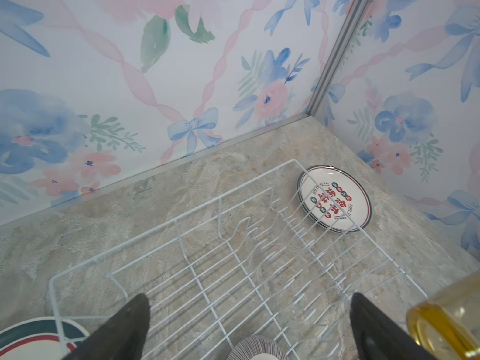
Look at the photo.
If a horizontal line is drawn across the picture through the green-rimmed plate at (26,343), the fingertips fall above it.
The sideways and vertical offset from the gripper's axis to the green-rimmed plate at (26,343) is 306 mm to the left and 219 mm down.
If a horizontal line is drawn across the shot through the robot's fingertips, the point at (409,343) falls below it.
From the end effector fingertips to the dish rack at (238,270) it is 336 mm.
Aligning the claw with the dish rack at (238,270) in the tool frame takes 17 mm to the left and 237 mm down.
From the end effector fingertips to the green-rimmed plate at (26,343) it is 390 mm.
